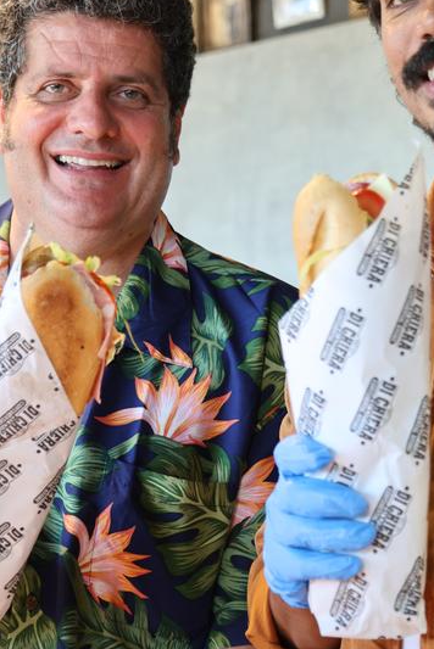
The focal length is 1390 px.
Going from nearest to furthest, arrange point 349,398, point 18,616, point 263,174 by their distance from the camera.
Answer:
point 349,398, point 18,616, point 263,174

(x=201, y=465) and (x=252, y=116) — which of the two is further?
(x=252, y=116)

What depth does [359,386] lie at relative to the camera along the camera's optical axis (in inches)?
45.8

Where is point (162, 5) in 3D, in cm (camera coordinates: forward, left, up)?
(163, 6, 38)

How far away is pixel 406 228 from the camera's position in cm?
119

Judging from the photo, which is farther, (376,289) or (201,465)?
(201,465)

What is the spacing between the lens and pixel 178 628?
1.52 m

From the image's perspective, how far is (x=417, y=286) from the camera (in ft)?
3.94

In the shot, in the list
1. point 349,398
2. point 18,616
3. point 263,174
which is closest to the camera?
point 349,398

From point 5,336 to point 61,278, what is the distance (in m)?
0.09

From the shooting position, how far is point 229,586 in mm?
1543

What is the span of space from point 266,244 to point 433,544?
280 centimetres

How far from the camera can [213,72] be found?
423cm

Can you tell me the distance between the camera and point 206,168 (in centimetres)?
423

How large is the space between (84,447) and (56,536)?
0.10 meters

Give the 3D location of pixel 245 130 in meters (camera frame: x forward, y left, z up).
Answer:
(4.12, -0.09, 0.58)

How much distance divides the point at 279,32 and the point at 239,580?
314cm

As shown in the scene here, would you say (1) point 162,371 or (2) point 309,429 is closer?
(2) point 309,429

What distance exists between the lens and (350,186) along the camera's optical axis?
1.34 m

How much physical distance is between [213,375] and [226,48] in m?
3.07

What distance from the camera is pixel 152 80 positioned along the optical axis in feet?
5.35

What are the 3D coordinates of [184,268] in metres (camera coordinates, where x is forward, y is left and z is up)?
(1.69, 0.04, 0.07)

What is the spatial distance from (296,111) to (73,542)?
2597 mm
